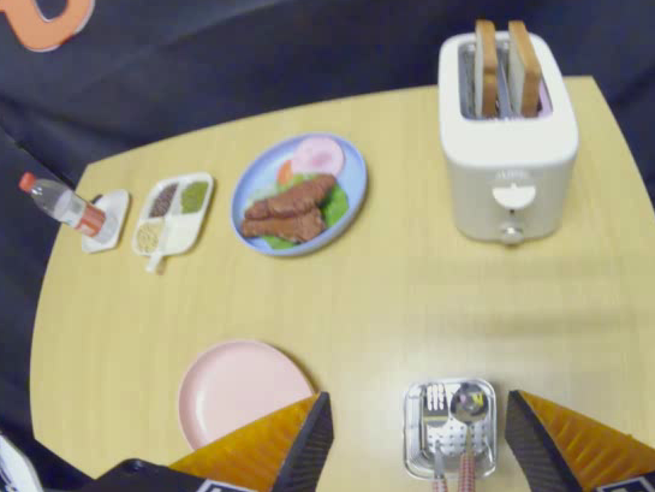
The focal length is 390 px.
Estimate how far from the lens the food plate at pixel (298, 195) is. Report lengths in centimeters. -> 49.9 centimeters
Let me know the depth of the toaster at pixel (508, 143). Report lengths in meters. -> 0.274 meters
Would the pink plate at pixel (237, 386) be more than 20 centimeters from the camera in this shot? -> Yes
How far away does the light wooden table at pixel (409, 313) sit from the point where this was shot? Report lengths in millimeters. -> 415 millimeters
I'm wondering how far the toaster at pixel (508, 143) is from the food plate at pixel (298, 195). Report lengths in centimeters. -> 28.9 centimeters
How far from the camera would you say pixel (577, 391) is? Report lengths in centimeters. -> 30.0 centimeters
